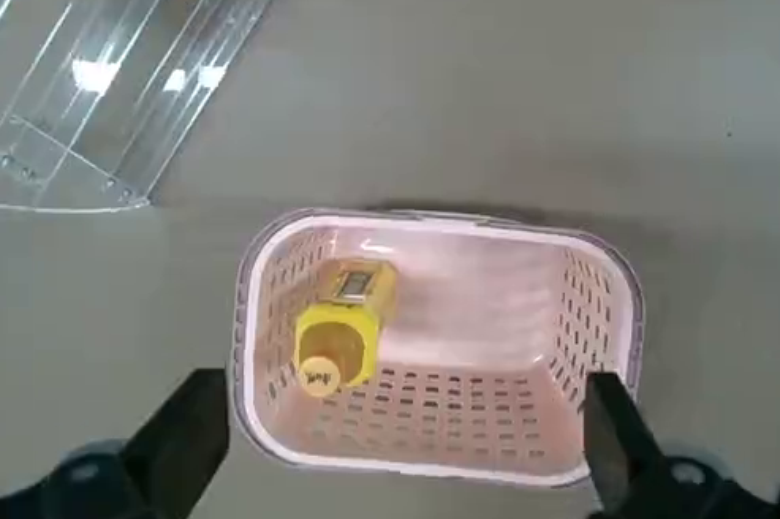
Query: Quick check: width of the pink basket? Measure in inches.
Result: 7.5 inches
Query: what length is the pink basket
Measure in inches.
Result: 11.7 inches
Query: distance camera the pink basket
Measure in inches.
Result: 24.2 inches
